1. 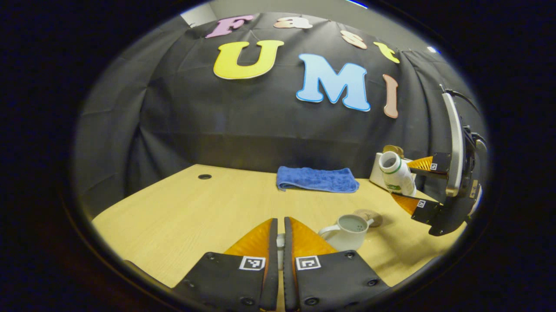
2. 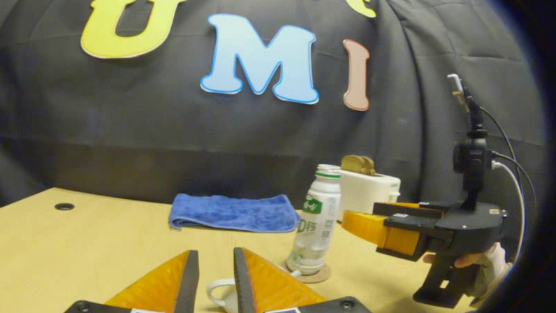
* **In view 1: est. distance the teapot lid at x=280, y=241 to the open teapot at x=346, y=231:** 0.160 m
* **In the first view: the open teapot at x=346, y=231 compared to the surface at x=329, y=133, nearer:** The open teapot at x=346, y=231
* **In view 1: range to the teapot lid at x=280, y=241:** 0.079 m
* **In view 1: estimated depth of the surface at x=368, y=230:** 0.248 m
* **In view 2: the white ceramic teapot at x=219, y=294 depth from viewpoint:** 0.256 m
